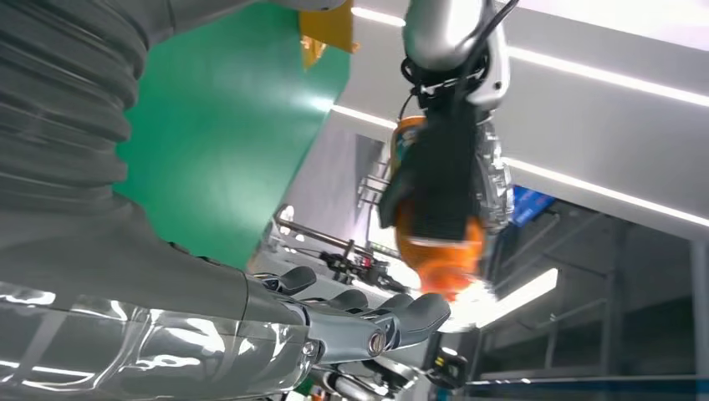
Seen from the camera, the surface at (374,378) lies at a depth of 1.8 metres.
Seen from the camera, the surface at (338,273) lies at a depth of 2.0 metres.
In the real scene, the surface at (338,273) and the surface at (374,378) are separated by 0.6 metres, point to point.
